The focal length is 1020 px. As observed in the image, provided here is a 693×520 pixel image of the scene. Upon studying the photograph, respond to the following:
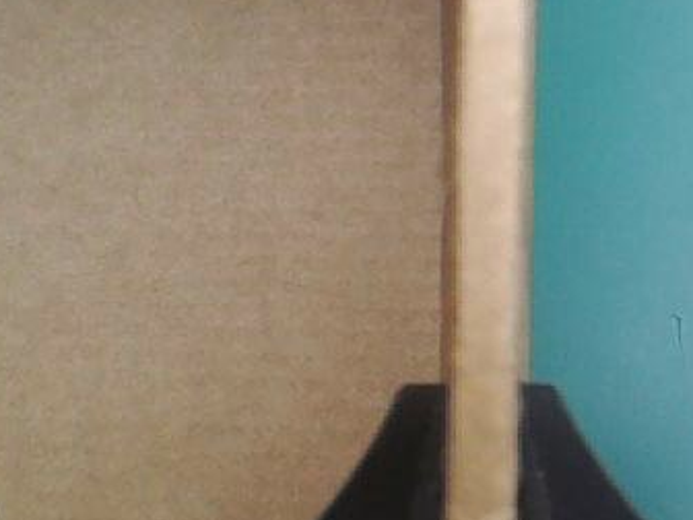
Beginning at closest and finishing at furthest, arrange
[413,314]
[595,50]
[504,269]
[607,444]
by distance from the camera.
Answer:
[504,269]
[413,314]
[607,444]
[595,50]

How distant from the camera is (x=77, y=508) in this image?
18.4 centimetres

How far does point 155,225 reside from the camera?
18.2 cm

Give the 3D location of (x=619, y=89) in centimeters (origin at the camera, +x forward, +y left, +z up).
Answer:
(43.3, -11.9, 7.4)

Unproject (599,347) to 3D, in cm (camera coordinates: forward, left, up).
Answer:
(38.8, -9.7, -3.4)

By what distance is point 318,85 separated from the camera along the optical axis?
17.7 cm

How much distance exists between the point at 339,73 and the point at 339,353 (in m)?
0.048

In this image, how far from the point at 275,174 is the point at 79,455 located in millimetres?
58

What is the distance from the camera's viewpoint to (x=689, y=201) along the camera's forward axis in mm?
400

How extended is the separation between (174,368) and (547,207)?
268mm

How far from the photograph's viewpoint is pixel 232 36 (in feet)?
0.591

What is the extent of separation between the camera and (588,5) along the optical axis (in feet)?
1.499

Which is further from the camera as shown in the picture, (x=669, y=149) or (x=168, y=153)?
(x=669, y=149)

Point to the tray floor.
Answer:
(120, 155)

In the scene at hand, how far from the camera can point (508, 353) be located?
86mm

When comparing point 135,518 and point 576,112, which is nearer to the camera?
point 135,518

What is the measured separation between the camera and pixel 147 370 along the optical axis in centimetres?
18.2

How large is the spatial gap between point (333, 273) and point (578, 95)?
0.962 feet
